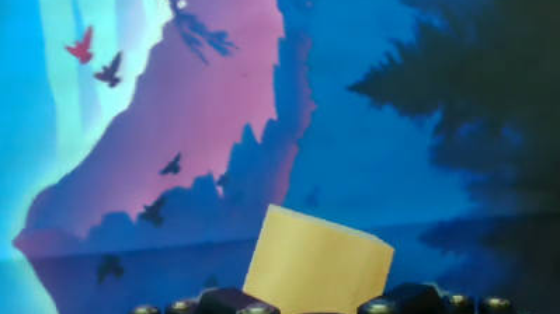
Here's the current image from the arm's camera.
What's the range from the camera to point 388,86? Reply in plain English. I'd estimate 33.9 centimeters.
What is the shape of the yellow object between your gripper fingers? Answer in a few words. Block-like, with flat faces
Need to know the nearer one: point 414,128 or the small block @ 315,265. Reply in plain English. Looks like the small block @ 315,265.
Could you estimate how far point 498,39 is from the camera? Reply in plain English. It's about 33.9 centimeters away.
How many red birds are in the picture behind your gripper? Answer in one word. One
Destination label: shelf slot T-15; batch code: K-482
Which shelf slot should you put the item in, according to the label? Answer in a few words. Slot T-15
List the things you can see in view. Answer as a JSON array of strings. ["yellow block", "dark gripper fingers", "backdrop picture with birds and trees"]
